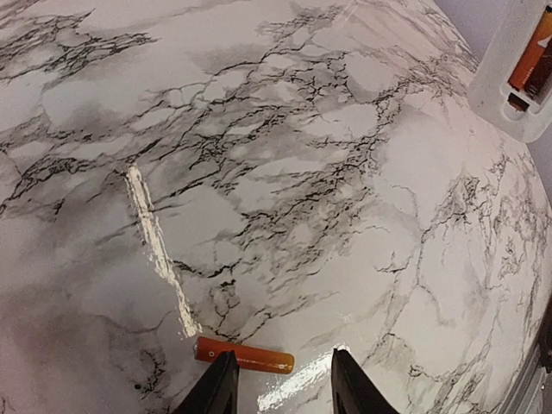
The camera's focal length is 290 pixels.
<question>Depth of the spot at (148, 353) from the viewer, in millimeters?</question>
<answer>about 103 mm</answer>
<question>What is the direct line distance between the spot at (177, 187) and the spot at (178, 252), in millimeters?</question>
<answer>about 30 mm</answer>
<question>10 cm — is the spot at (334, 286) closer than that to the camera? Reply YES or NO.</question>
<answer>NO</answer>
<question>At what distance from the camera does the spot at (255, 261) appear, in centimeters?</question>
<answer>about 13.4 cm</answer>
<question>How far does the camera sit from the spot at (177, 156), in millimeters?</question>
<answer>about 133 mm</answer>
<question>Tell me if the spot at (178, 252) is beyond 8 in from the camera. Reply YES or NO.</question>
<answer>NO</answer>
